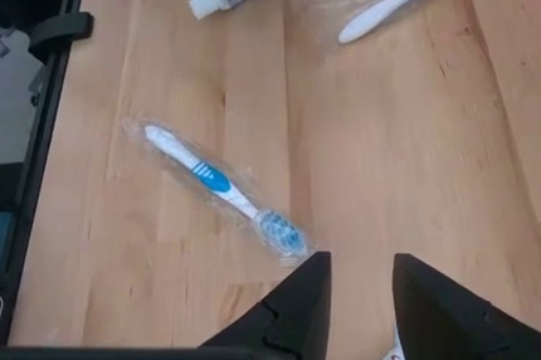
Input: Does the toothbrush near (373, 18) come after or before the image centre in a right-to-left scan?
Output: before
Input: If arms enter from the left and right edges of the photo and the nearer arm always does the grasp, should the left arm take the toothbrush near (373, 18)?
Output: no
